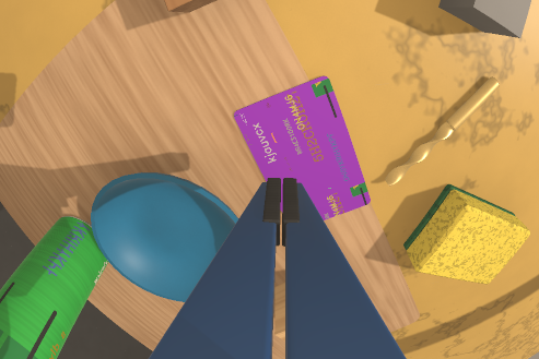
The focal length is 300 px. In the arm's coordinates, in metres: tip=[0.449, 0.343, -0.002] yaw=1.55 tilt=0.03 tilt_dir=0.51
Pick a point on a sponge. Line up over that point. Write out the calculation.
Sponge: at (465, 238)
Spot straight below the gripper: (281, 141)
Offset right in the image ≈ 0.118 m
Offset up in the image ≈ -0.056 m
Image right, in the arm's axes = (cos(yaw), sin(yaw)) = (cos(1.55), sin(1.55)) = (0.021, 1.000)
Image up, in the arm's axes = (-sin(yaw), cos(yaw)) = (-1.000, 0.021)
Move = offset right · image right + offset up · image up = 0.118 · (0.021, 1.000) + (-0.056) · (-1.000, 0.021) = (0.058, 0.117) m
Goal = tip + move = (0.449, 0.343) + (0.058, 0.117) = (0.507, 0.460) m
Distance to move = √(0.058² + 0.117²) = 0.131 m
Lined up already (within 0.02 m)? 0.131 ≥ 0.02, so no
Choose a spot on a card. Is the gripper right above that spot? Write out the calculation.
Card: at (306, 145)
Spot straight below the gripper: (281, 141)
Offset right in the image ≈ 0.014 m
Offset up in the image ≈ -0.003 m
Image right, in the arm's axes = (cos(yaw), sin(yaw)) = (cos(1.55), sin(1.55)) = (0.021, 1.000)
Image up, in the arm's axes = (-sin(yaw), cos(yaw)) = (-1.000, 0.021)
Move = offset right · image right + offset up · image up = 0.014 · (0.021, 1.000) + (-0.003) · (-1.000, 0.021) = (0.003, 0.014) m
Goal = tip + move = (0.449, 0.343) + (0.003, 0.014) = (0.452, 0.357) m
Distance to move = √(0.003² + 0.014²) = 0.014 m
Lined up (within 0.02 m)? 0.014 < 0.02, so yes
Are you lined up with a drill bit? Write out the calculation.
Drill bit: at (445, 129)
Spot straight below the gripper: (281, 141)
Offset right in the image ≈ 0.096 m
Offset up in the image ≈ 0.010 m
Image right, in the arm's axes = (cos(yaw), sin(yaw)) = (cos(1.55), sin(1.55)) = (0.021, 1.000)
Image up, in the arm's axes = (-sin(yaw), cos(yaw)) = (-1.000, 0.021)
Move = offset right · image right + offset up · image up = 0.096 · (0.021, 1.000) + 0.010 · (-1.000, 0.021) = (-0.008, 0.096) m
Goal = tip + move = (0.449, 0.343) + (-0.008, 0.096) = (0.441, 0.439) m
Distance to move = √((-0.008)² + 0.096²) = 0.096 m
Lined up (within 0.02 m)? 0.096 ≥ 0.02, so no
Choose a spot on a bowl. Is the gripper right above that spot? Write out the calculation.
Bowl: at (160, 230)
Spot straight below the gripper: (281, 141)
Offset right in the image ≈ -0.081 m
Offset up in the image ≈ -0.066 m
Image right, in the arm's axes = (cos(yaw), sin(yaw)) = (cos(1.55), sin(1.55)) = (0.021, 1.000)
Image up, in the arm's axes = (-sin(yaw), cos(yaw)) = (-1.000, 0.021)
Move = offset right · image right + offset up · image up = -0.081 · (0.021, 1.000) + (-0.066) · (-1.000, 0.021) = (0.064, -0.082) m
Goal = tip + move = (0.449, 0.343) + (0.064, -0.082) = (0.513, 0.261) m
Distance to move = √(0.064² + (-0.082)²) = 0.104 m
Lined up (within 0.02 m)? 0.104 ≥ 0.02, so no
